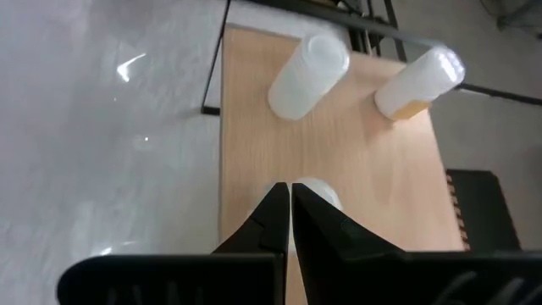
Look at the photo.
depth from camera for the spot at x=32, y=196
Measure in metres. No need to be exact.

about 0.26m

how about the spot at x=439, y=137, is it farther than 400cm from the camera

no

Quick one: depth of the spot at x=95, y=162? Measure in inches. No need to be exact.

about 11in

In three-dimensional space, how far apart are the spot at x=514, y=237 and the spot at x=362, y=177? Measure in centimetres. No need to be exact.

about 197cm

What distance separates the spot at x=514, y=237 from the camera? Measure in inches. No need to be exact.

about 62in

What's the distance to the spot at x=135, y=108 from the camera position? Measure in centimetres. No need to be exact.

about 32cm

